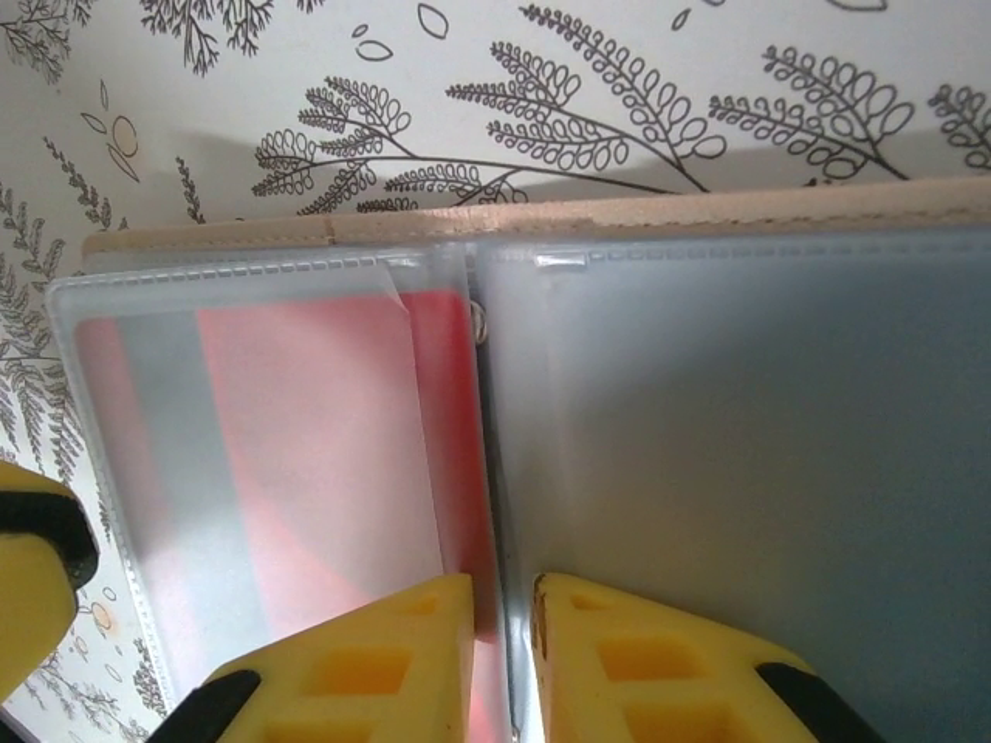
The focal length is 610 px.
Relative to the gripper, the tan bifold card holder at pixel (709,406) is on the right.
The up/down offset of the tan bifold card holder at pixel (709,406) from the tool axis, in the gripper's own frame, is 3.8 centimetres up.
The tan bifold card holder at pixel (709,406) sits 7.0 centimetres from the camera.
